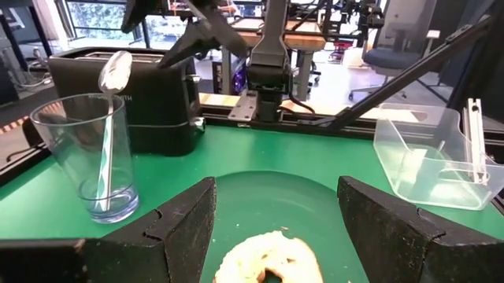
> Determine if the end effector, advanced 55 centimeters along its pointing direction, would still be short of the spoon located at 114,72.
No
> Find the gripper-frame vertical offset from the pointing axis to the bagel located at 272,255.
Down by 136 millimeters
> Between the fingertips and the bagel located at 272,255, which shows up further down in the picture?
The bagel located at 272,255
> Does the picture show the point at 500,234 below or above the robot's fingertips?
Below
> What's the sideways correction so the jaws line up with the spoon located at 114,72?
Left by 182 millimeters
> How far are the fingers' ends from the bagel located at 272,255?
About 171 millimeters
